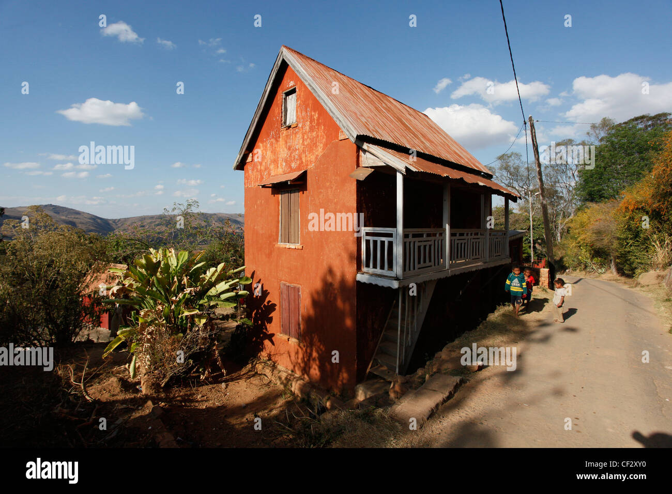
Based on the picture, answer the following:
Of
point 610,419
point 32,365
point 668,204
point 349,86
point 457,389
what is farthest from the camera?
point 668,204

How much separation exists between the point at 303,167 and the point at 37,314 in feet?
23.6

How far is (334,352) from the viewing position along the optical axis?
299 inches

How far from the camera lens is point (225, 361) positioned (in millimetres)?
10352

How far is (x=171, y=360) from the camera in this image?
25.2 feet

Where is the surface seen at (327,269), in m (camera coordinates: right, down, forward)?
(-0.20, 0.55, 7.74)

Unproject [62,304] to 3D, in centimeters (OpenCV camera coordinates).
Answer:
(-671, 142, 792)

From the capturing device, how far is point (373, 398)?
6.76m

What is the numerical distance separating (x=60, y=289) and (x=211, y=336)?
12.2ft

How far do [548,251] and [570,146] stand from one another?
32.3 meters

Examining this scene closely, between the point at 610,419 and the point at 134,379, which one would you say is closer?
the point at 610,419

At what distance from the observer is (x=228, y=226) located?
17.1 meters

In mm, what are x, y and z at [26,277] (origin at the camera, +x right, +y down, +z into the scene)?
(-7047, 699, 7336)

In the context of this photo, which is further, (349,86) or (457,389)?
(349,86)

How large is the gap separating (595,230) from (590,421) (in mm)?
25976

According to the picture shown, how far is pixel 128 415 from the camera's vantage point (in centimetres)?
629

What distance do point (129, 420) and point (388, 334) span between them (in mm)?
5614

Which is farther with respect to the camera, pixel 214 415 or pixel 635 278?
pixel 635 278

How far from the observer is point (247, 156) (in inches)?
429

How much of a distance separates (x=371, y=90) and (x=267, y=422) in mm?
10350

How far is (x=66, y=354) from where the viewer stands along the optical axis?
7.92 m

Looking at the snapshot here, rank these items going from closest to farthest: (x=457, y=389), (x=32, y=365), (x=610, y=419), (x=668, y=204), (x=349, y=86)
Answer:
1. (x=610, y=419)
2. (x=457, y=389)
3. (x=32, y=365)
4. (x=349, y=86)
5. (x=668, y=204)

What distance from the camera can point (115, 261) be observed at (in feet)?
48.4
